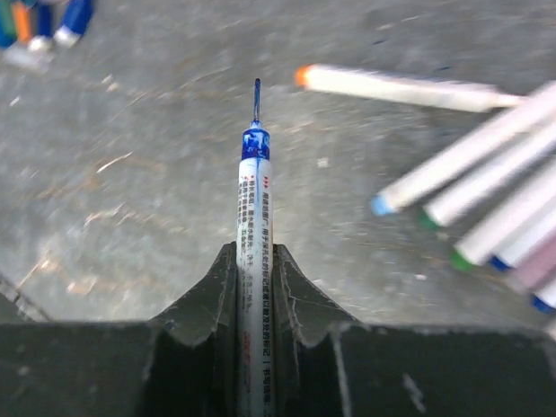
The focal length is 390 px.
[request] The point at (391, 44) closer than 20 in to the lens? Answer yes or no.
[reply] yes
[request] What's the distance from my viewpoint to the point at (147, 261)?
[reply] Close to 27 cm.
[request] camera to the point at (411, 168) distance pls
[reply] It's 20 cm away.
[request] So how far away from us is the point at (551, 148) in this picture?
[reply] Around 17 cm.
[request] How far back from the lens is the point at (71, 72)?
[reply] Estimated at 28 cm.
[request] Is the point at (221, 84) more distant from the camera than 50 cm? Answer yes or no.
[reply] no
